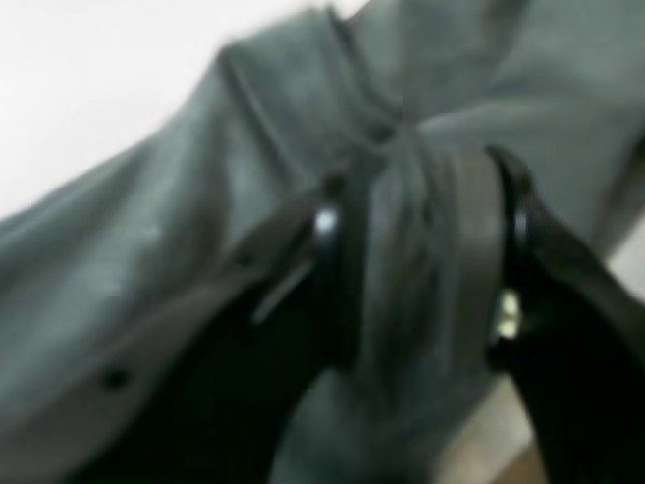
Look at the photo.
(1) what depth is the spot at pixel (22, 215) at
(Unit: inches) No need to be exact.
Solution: Approximately 6 in.
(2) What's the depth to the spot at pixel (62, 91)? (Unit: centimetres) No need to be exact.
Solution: The camera is 16 cm from the spot at pixel (62, 91).
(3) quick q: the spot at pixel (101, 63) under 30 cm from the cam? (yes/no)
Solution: Yes
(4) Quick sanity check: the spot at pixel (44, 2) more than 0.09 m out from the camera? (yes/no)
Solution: Yes
